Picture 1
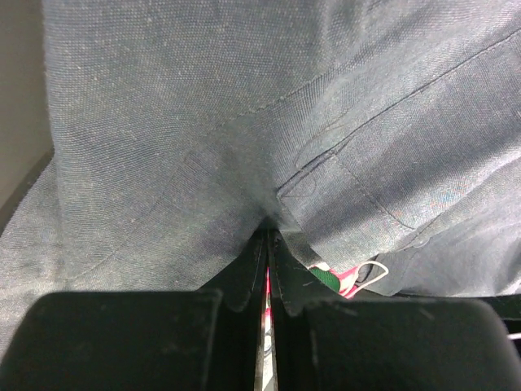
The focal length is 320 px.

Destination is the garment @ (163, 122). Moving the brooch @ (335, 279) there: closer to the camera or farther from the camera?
Closer

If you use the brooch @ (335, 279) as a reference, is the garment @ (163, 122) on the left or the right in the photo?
Left

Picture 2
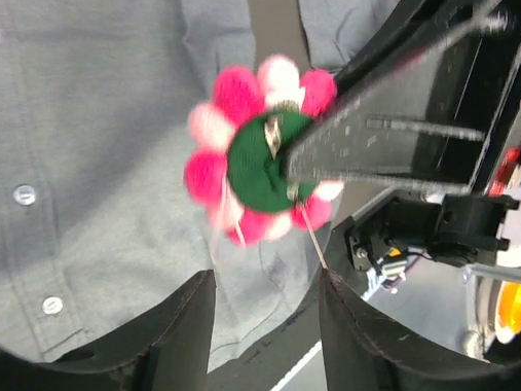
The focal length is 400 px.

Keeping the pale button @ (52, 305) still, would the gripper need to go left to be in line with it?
Yep

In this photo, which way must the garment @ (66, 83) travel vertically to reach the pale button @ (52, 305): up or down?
Down

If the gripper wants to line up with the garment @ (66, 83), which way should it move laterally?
Left

